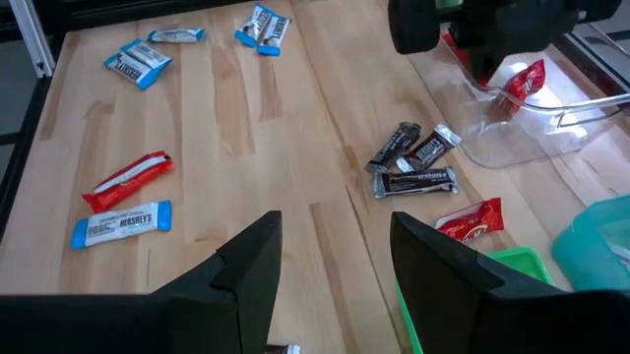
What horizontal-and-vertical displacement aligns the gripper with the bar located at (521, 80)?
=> 23.9 cm to the right and 2.8 cm up, roughly.
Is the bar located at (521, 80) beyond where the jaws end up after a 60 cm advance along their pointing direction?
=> no
